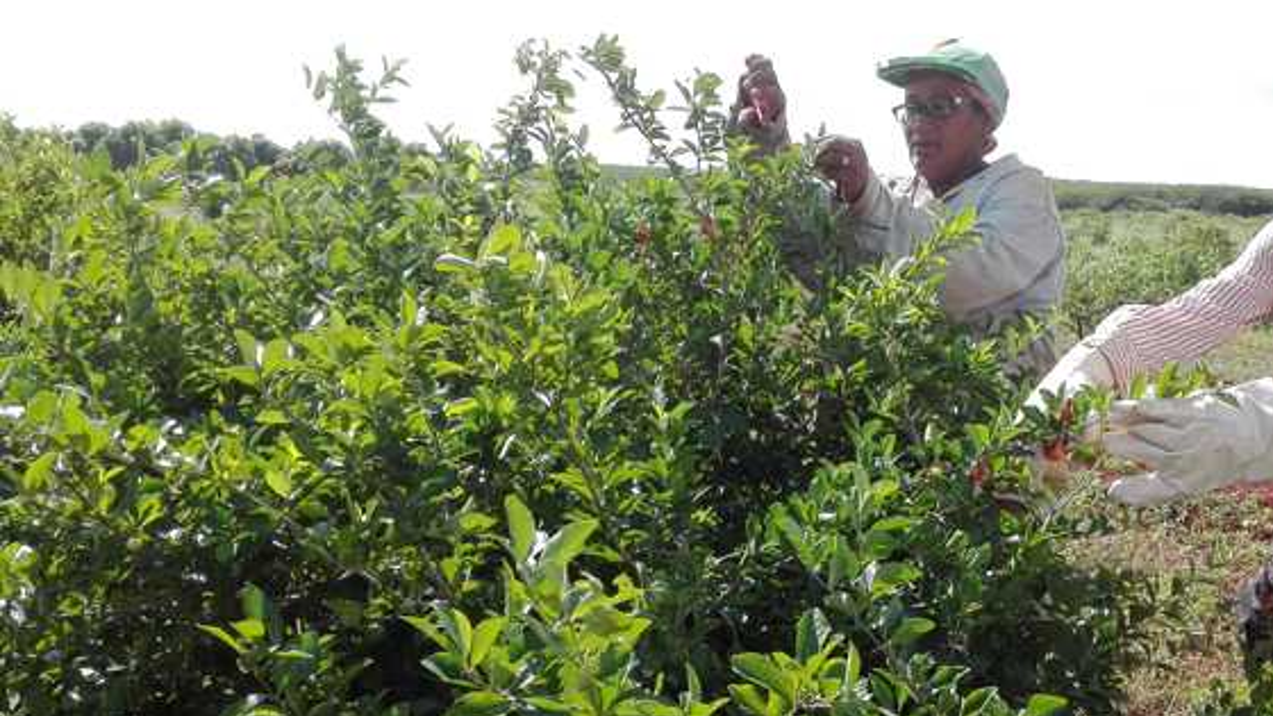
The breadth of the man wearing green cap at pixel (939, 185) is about 0.4 metres.
